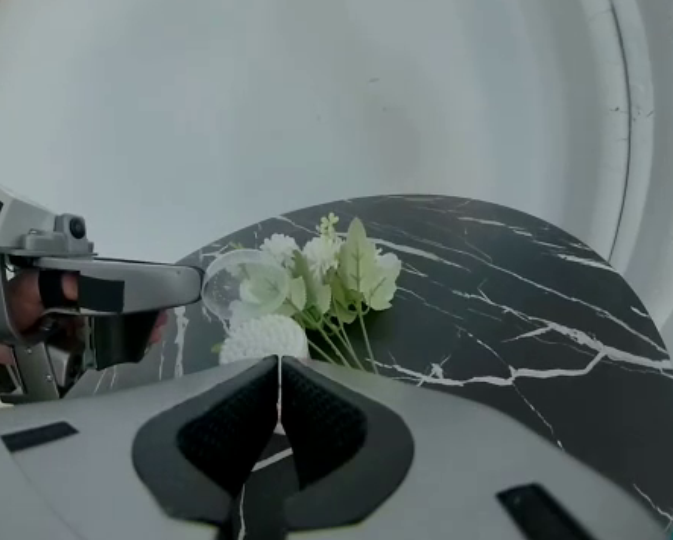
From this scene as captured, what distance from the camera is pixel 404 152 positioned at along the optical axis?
0.55 m

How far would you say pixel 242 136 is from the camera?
0.52 meters

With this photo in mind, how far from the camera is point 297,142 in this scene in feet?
1.77

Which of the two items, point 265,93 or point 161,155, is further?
point 161,155

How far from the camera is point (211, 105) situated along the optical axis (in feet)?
1.53

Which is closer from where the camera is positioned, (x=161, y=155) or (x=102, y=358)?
(x=102, y=358)

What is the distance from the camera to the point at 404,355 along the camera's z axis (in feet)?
0.63

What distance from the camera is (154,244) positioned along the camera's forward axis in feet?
2.13

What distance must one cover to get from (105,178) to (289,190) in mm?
694

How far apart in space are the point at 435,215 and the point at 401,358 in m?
0.31

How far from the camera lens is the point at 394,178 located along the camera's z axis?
23.13 inches

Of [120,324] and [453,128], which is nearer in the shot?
[120,324]

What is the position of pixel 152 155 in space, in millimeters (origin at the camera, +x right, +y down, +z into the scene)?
(-555, -354, 510)

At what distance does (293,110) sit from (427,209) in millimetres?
402

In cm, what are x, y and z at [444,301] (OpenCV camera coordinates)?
(11.1, 3.3, 23.6)

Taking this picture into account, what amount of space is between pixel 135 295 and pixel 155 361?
0.18m

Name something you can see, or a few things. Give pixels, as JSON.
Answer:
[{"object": "clear round plastic lid", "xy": [231, 280]}]

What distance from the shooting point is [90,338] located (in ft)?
0.37
